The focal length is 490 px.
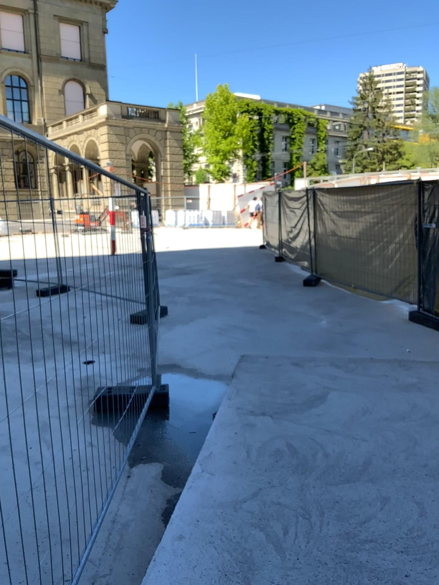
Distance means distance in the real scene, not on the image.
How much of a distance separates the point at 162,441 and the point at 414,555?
2073 mm

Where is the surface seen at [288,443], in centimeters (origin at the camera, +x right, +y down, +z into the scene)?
(47, 106, 341)

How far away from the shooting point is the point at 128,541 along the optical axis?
266cm

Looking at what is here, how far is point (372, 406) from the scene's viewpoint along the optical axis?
4.07 m

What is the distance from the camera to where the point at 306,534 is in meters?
2.39

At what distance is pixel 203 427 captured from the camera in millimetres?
4031

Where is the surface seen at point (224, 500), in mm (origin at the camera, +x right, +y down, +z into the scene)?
(20, 1152, 2705)

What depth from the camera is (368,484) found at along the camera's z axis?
9.36ft

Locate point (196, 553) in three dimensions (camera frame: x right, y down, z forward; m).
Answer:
(-0.11, 1.21, 2.26)

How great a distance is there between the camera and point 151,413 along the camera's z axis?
4.33m

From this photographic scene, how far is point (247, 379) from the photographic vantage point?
486 cm

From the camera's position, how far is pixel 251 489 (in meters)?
2.82

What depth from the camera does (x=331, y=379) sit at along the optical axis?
477 cm

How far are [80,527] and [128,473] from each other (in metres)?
0.68
